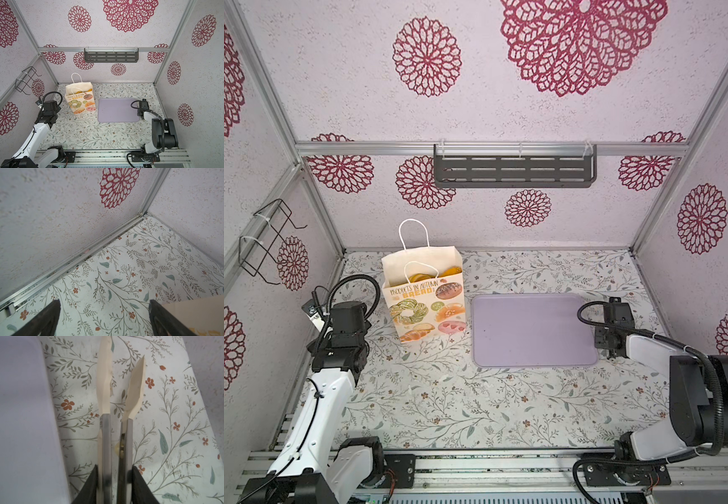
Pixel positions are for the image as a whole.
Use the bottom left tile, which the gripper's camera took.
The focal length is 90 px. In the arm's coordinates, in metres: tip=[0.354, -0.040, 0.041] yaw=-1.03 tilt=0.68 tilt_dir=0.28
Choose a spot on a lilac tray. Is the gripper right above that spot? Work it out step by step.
Lilac tray: pixel (11, 409)
Going straight down, the gripper lands at: (114, 471)
Error right in the image ≈ -0.113 m
Error up in the image ≈ 0.061 m
Image right, in the arm's axes = (cos(yaw), sin(yaw)) = (cos(-1.03), sin(-1.03)) = (0.515, -0.857)
Image up, in the arm's axes = (-sin(yaw), cos(yaw)) = (0.857, 0.515)
Move = error right × image right + error up × image up = -0.113 × (0.515, -0.857) + 0.061 × (0.857, 0.515) = (-0.006, 0.128) m
New position = tip + move = (0.354, -0.040) + (-0.006, 0.128) = (0.348, 0.088) m
Distance to move = √((-0.006)² + 0.128²) = 0.128 m
Lined up (within 0.02 m)? 0.128 ≥ 0.02, so no
